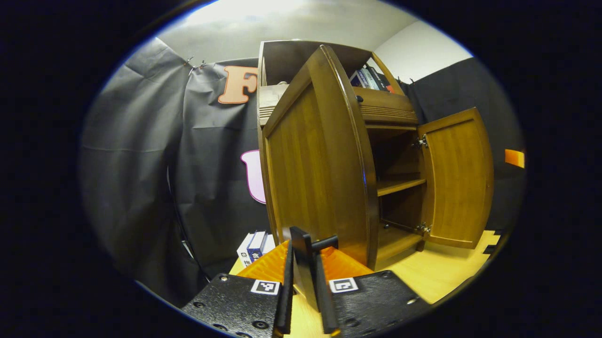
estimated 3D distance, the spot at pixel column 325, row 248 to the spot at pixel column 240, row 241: 61.9 centimetres
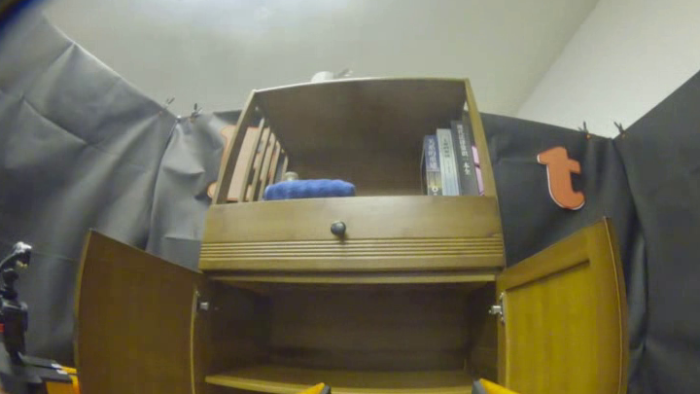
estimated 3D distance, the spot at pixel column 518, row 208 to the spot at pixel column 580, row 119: 122.6 centimetres
